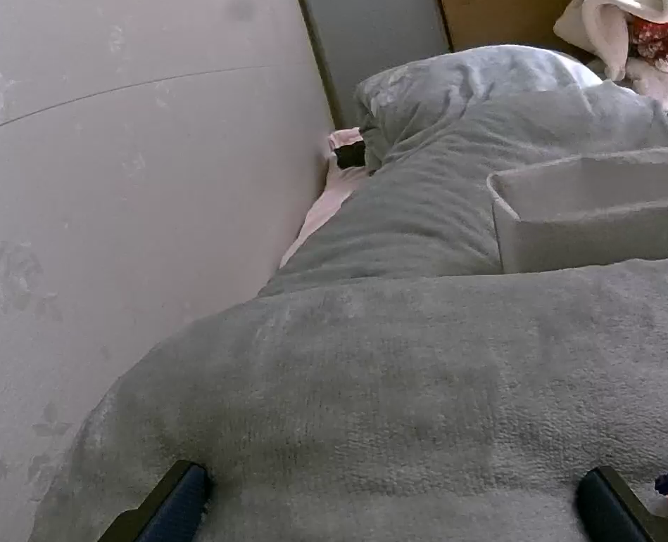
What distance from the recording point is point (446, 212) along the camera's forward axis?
0.411m

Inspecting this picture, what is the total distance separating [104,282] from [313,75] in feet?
3.871

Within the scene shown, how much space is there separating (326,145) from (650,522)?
52.38 inches

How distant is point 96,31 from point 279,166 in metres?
0.520

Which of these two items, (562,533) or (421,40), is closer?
(562,533)

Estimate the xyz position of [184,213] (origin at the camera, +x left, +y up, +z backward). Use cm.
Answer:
(18.4, 7.5, -50.8)

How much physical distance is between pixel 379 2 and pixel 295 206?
0.875 m

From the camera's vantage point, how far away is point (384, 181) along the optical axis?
0.520 m

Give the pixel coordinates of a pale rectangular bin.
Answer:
[632, 209]

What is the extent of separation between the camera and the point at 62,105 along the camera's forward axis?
1.070 ft

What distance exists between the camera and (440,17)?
123.9 centimetres

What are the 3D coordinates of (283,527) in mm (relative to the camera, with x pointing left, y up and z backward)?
(14, -59, -88)

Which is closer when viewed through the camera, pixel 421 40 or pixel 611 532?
pixel 611 532

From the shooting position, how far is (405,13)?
126.0 centimetres

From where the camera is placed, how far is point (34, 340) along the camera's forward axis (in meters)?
0.266

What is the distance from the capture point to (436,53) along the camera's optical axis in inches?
51.31

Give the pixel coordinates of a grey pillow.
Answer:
(456, 81)

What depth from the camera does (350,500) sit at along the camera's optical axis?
9.1 cm

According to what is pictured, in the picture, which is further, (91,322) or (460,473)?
(91,322)

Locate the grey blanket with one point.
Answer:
(386, 391)

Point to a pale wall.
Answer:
[33,144]
